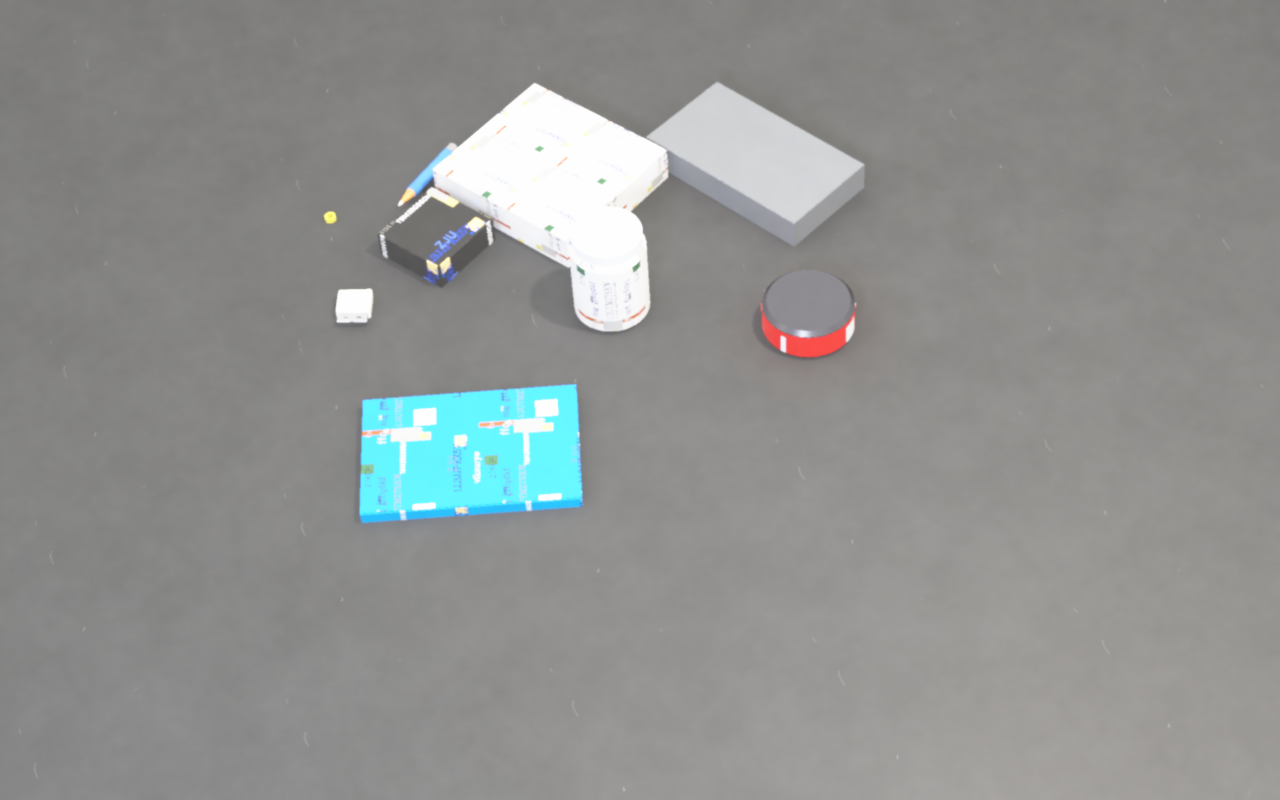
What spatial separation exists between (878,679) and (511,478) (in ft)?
1.22

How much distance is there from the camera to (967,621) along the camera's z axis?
6.480 feet

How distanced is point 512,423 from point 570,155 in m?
0.32

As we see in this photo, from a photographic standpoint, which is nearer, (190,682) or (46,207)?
(190,682)

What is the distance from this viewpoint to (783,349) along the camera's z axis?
2.17 metres

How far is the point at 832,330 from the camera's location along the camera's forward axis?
2154 mm

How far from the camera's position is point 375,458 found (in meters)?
2.11

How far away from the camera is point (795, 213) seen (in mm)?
2255

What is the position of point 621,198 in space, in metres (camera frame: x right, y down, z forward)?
(-0.018, -0.193, 2.288)

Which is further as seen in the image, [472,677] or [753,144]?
[753,144]

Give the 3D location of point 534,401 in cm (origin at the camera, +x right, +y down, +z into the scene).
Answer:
(-9.4, 0.1, 214.2)

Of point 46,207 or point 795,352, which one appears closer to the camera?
point 795,352

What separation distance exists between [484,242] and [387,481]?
11.90 inches

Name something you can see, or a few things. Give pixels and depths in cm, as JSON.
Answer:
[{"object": "box", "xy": [549, 169], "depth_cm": 230.5}, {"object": "plug", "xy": [354, 307], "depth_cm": 223.1}]

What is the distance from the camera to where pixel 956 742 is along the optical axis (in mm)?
1898

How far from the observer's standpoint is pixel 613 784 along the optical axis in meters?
1.89

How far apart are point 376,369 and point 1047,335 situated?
614 millimetres

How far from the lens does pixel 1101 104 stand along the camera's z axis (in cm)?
238.2
